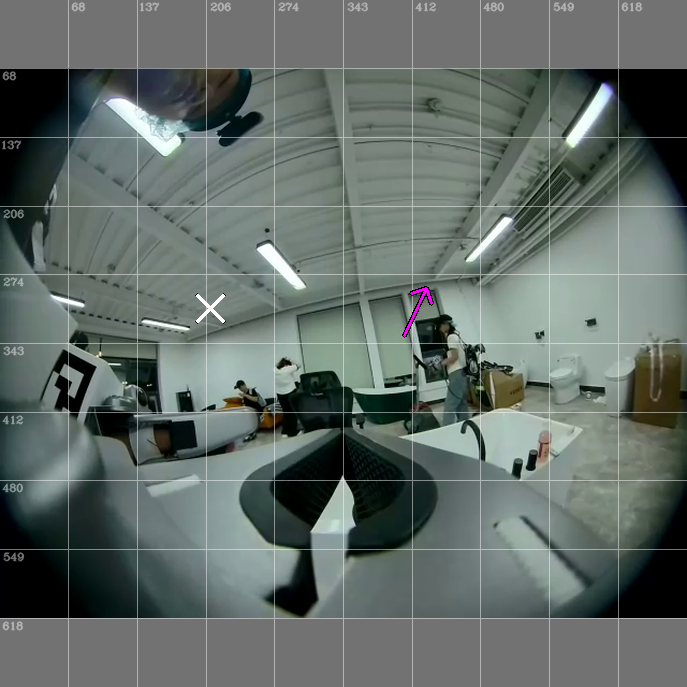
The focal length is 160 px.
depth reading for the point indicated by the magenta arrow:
3.33 metres
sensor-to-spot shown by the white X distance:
2.91 metres
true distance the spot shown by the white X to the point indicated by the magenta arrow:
4.84 metres
